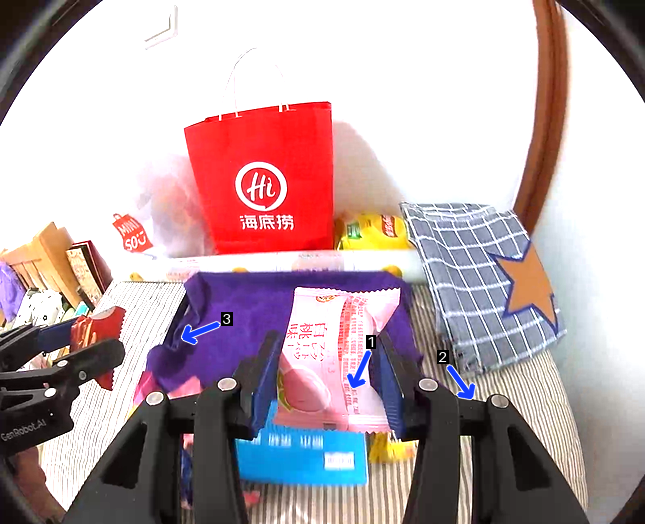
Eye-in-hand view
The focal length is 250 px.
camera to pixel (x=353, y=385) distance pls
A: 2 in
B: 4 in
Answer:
B
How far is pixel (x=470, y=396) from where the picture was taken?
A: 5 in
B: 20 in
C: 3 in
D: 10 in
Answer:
D
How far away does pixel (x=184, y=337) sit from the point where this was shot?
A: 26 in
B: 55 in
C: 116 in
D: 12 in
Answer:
D
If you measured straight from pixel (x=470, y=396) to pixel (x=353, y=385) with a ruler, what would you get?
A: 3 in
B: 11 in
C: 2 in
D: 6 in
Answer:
B
